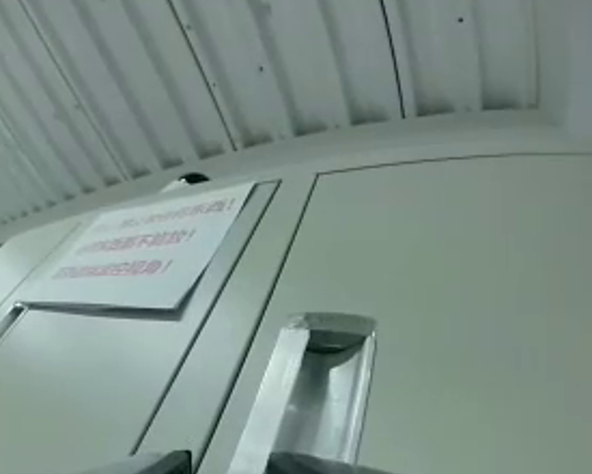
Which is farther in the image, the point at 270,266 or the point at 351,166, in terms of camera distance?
the point at 351,166

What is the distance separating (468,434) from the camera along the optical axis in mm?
93

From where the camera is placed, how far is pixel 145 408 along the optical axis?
126 mm

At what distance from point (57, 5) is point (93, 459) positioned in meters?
1.91

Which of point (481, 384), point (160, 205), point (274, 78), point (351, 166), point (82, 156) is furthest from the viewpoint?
point (82, 156)

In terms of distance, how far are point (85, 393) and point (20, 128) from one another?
2.38m

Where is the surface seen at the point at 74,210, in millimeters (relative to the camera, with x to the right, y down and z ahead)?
(-1439, -224, 1861)

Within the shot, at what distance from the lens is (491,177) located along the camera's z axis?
21.0 cm

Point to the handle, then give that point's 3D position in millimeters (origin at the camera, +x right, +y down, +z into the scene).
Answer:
(302,382), at (4, 58, 124)

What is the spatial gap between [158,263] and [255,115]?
1.31m

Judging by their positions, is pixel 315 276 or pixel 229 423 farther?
pixel 315 276

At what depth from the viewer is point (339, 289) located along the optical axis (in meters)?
0.16

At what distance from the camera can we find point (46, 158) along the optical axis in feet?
5.84

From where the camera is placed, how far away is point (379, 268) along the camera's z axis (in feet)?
0.55

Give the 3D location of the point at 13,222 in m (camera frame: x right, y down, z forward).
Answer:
(-2.519, -0.226, 2.317)

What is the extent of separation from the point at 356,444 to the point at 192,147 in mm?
1640

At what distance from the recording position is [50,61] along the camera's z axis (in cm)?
135.3

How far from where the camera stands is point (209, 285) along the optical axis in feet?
0.62
